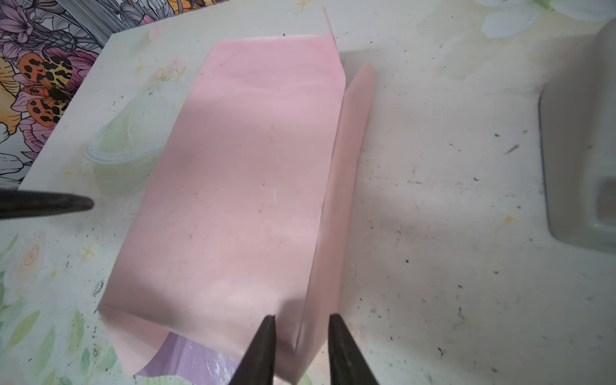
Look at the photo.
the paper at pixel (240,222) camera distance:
0.121 metres
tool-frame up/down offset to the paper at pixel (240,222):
up by 0.024 metres
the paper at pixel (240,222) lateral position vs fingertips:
left by 0.033 metres
